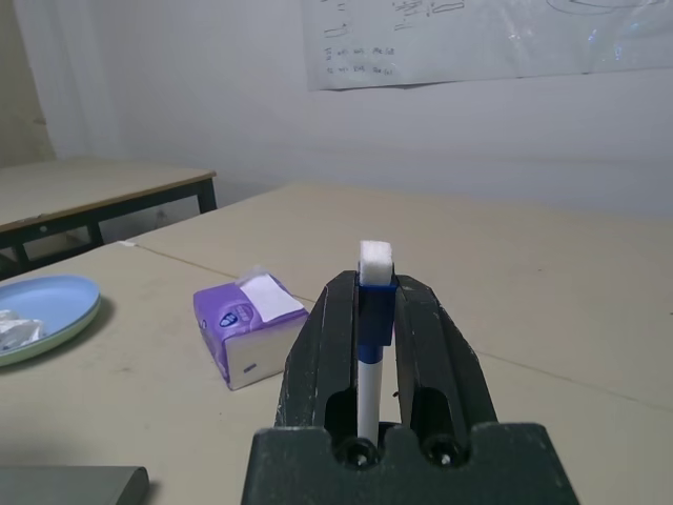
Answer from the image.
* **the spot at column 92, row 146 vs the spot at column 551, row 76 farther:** the spot at column 92, row 146
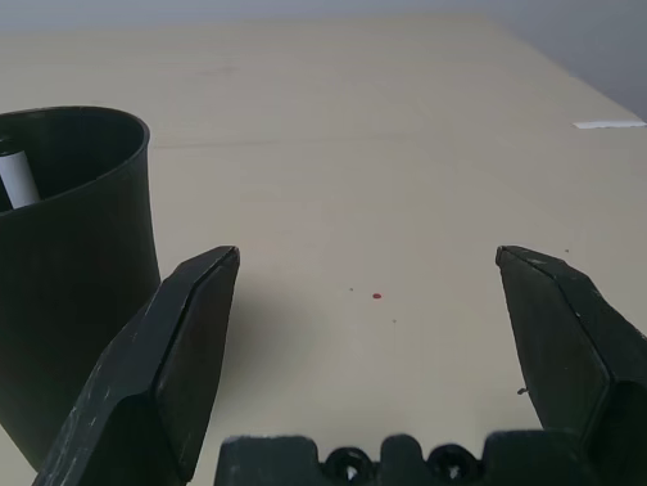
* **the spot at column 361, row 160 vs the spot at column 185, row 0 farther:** the spot at column 185, row 0
